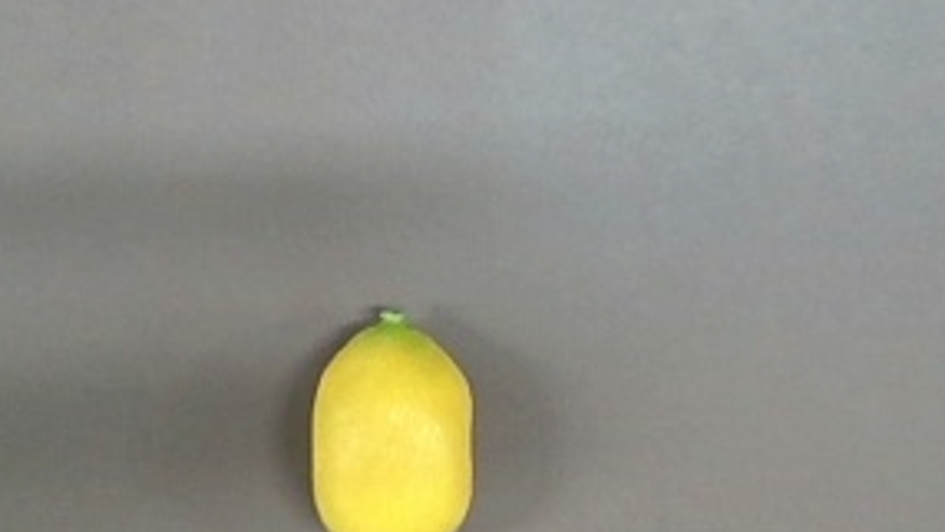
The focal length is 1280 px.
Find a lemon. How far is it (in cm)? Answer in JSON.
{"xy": [394, 394], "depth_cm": 44.1}
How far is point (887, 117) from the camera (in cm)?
50.0
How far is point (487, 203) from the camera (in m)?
0.494
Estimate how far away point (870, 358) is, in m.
0.506
